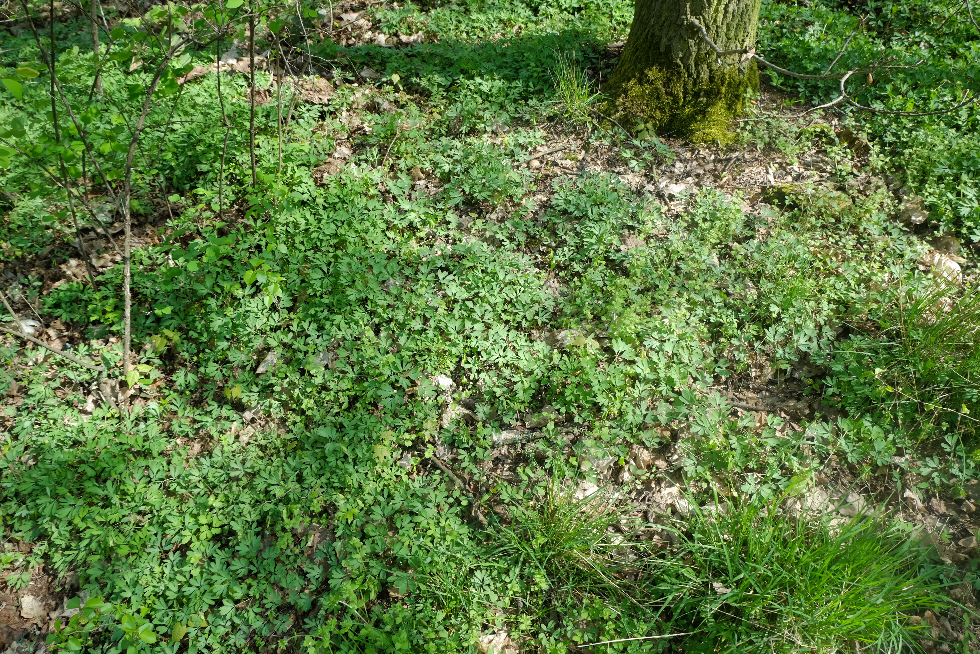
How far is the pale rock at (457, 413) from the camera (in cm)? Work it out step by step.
Endpoints: (440, 425), (474, 414)
Actual span ≈ 21.4 cm
Span in pixels = √((474 - 440)² + (425 - 414)²) = 36 px
Focal length ≈ 520 px
Distance from the camera = focal length × actual span / span in pixels = 520 × 21.4 / 36 = 309.1 cm
